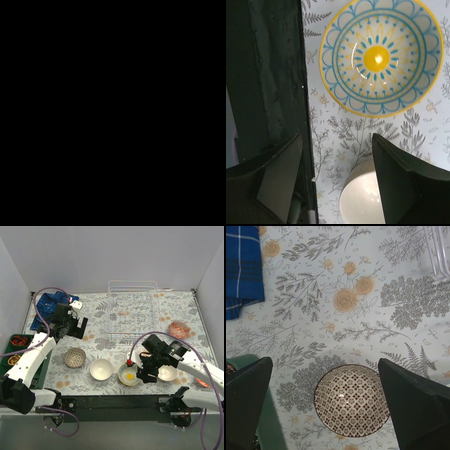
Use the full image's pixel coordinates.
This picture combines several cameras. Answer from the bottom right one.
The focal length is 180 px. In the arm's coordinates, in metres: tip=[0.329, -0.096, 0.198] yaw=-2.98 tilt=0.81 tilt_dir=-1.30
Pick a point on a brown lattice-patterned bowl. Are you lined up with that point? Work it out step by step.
Brown lattice-patterned bowl: at (351, 399)
Where the gripper would land if lowered vertically: (336, 342)
Error right in the picture: about 0.027 m
Error up in the picture: about -0.082 m
Picture right, in the arm's axes = (cos(yaw), sin(yaw)) = (cos(-2.98), sin(-2.98)) = (-0.987, -0.161)
Picture up, in the arm's axes = (-sin(yaw), cos(yaw)) = (0.161, -0.987)
Move = error right * picture right + error up * picture up = 0.027 * (-0.987, -0.161) + (-0.082) * (0.161, -0.987) = (-0.040, 0.077) m
Goal = tip + move = (0.329, -0.096) + (-0.040, 0.077) = (0.289, -0.019) m
Distance to move = sqrt((-0.040)^2 + 0.077^2) = 0.087 m
Lined up (within 0.02 m)? 0.087 >= 0.02, so no
